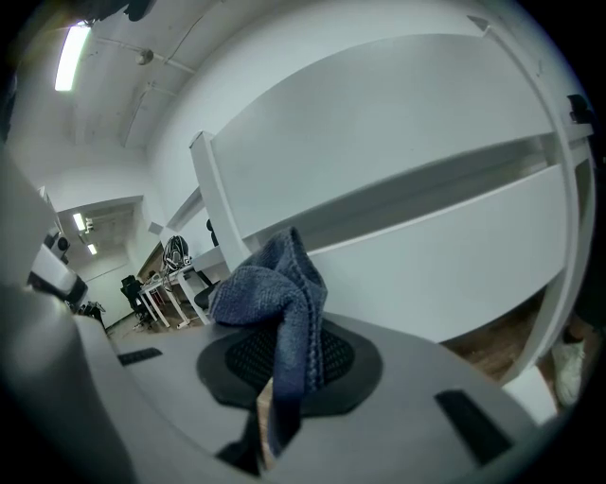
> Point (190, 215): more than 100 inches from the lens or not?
No
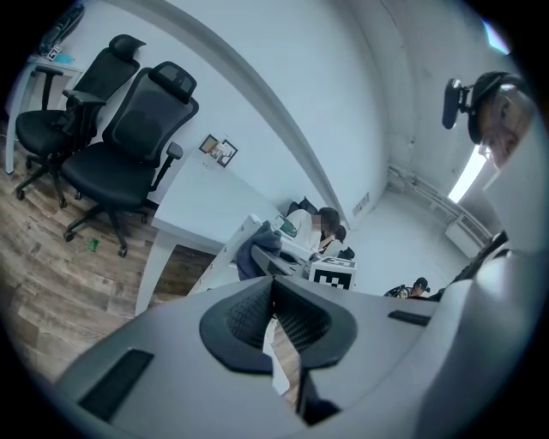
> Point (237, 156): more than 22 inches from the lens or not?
Yes
